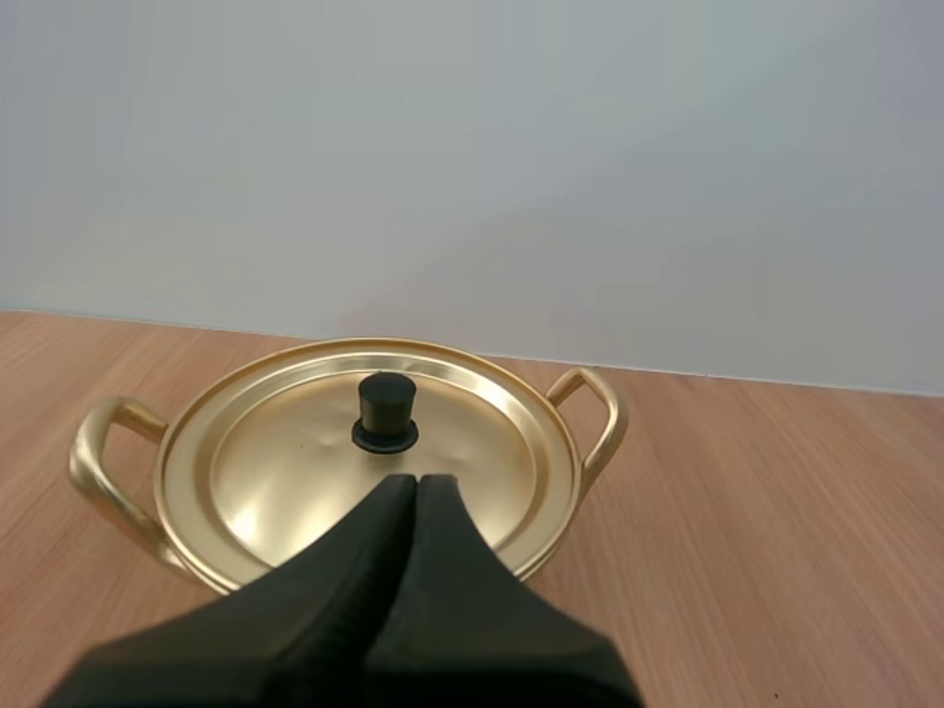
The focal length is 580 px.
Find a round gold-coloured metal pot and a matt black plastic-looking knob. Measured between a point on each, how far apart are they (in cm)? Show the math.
Round gold-coloured metal pot: pixel (90, 460), depth: about 18.5 cm
Matt black plastic-looking knob: pixel (387, 412), depth: about 22.4 cm
Difference across the image: about 9.1 cm
Depth difference = 22.4 - 18.5 = 3.9 cm
Distance = sqrt(difference across the image^2 + depth difference^2) = sqrt(9.1^2 + 3.9^2) = 9.9 cm
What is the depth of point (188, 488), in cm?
20.7
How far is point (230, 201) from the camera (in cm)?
38.7
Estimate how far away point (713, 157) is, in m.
0.373
